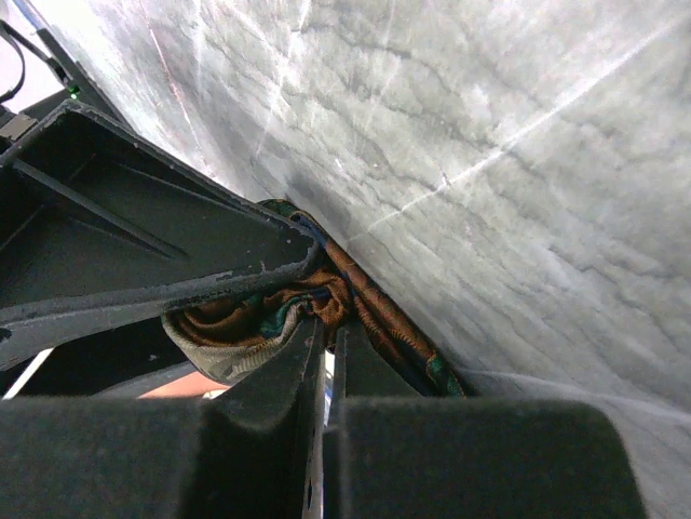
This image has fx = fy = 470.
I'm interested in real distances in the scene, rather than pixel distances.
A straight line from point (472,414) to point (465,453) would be 0.3 cm long.
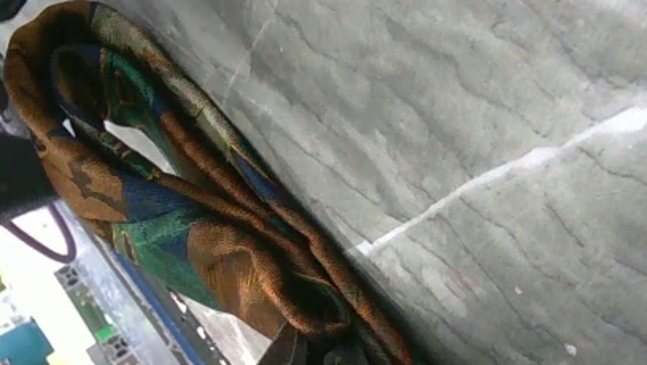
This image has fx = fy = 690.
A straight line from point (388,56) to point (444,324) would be 4.9 cm long.
